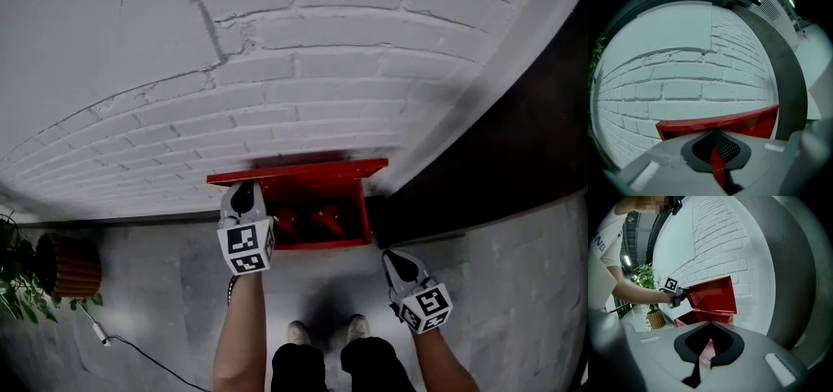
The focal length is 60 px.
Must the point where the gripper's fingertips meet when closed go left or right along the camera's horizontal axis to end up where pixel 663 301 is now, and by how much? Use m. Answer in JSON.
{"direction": "left", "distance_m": 0.226}

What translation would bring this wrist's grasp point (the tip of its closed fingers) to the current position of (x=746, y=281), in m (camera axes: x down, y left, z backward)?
(-0.111, -0.185, -0.152)

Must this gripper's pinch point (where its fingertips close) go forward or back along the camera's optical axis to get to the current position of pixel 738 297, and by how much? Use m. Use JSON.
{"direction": "forward", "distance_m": 0.191}

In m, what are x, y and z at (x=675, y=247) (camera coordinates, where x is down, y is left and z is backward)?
(-0.562, 0.443, -0.539)

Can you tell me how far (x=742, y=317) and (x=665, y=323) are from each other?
1.809 m

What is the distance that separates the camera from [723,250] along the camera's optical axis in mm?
283

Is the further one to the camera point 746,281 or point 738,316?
point 738,316

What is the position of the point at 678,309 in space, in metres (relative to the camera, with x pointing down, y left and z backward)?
(0.233, 0.480, -0.769)

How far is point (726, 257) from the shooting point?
284 mm

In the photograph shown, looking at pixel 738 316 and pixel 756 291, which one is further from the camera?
pixel 738 316

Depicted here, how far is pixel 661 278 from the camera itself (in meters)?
1.008

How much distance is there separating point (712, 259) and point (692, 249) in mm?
240

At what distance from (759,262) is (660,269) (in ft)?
5.368

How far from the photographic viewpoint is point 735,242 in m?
0.234

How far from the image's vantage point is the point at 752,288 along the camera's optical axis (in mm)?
248

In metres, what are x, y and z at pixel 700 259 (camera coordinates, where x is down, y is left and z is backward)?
(-0.247, 0.077, -0.383)

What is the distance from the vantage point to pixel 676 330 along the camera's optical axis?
67 millimetres

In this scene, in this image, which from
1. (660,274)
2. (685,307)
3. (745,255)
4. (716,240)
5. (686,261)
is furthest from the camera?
(660,274)

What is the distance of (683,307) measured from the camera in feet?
2.165

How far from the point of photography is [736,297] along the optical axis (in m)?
0.304

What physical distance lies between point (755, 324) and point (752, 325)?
22 millimetres

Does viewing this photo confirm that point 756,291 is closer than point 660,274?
Yes

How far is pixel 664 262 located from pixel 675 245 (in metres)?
0.468

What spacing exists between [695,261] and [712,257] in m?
0.157

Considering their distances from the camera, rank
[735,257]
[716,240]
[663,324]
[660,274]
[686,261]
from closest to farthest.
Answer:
[735,257] → [716,240] → [686,261] → [660,274] → [663,324]

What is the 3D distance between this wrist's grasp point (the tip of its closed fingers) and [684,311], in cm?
66.3

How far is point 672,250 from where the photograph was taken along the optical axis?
0.588 metres
